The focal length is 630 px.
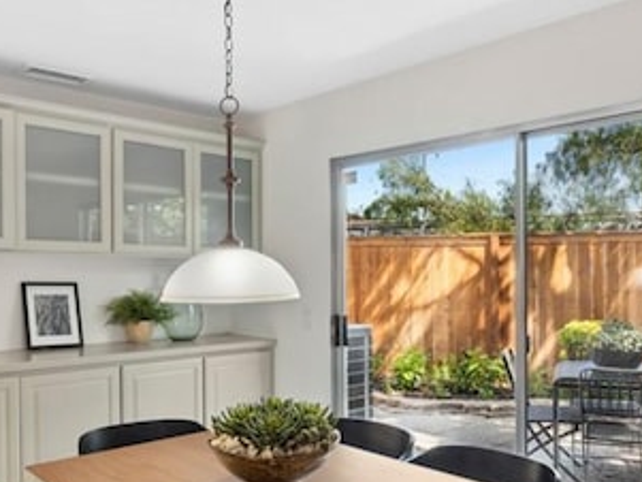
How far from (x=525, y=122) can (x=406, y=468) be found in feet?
5.71

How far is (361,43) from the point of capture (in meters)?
3.19

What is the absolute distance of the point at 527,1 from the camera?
2.68 m

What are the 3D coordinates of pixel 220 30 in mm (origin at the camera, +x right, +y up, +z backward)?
(-470, 982, -3042)

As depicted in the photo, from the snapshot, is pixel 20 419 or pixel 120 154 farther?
pixel 120 154

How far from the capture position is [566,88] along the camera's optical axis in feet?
9.34

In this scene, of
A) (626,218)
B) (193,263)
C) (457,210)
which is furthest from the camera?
(457,210)

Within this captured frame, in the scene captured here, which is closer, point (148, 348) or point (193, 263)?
point (193, 263)

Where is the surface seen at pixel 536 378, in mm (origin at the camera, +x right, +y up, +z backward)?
(1037, -667, -2958)

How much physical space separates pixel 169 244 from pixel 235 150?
0.82 metres

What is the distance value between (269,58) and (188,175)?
108 centimetres

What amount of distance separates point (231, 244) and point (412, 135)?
1.72m

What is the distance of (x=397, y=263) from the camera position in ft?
12.1

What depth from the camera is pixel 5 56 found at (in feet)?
11.0

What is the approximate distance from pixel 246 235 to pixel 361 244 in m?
0.95

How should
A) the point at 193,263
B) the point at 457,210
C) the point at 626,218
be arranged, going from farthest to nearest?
the point at 457,210, the point at 626,218, the point at 193,263

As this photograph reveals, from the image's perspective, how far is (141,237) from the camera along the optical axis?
3.92m

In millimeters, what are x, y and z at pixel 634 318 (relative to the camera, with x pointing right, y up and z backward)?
(1365, -345, -2688)

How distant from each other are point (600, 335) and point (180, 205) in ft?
8.59

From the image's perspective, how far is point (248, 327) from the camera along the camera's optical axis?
178 inches

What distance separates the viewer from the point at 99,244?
3.75 metres

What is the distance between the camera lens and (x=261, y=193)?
4.48m
